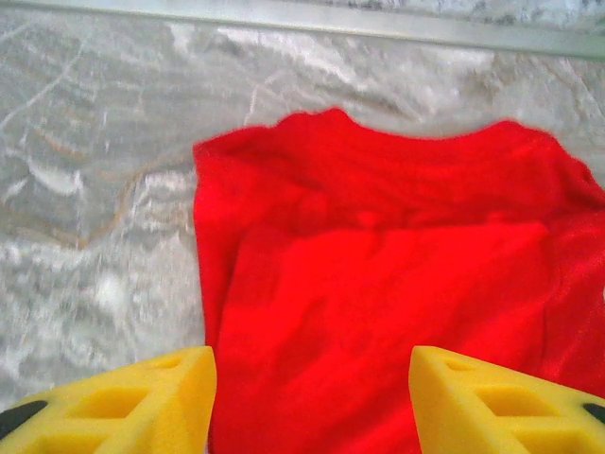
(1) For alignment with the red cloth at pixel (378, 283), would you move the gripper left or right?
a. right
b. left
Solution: a
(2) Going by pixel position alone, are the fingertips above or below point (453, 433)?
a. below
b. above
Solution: b
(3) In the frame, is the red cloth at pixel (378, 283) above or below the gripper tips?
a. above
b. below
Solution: a
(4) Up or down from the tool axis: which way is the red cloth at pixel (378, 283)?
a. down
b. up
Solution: a
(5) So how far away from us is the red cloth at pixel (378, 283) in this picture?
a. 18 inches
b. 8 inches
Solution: b
